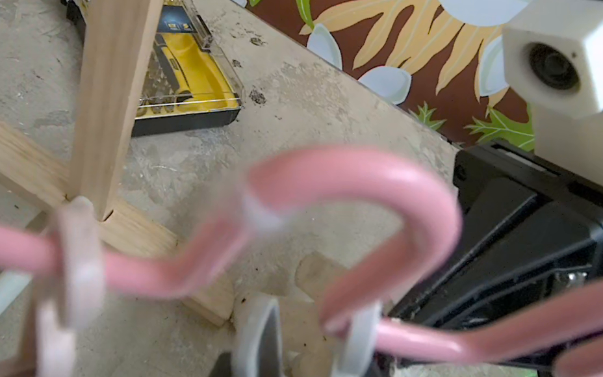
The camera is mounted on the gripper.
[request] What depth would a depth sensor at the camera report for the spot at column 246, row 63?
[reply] About 47.2 cm
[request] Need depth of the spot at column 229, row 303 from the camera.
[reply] About 29.4 cm
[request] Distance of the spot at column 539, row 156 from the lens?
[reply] About 20.3 cm
